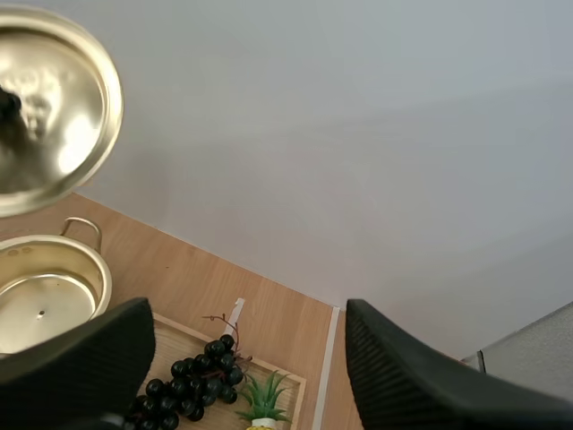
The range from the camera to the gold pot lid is 27 cm.
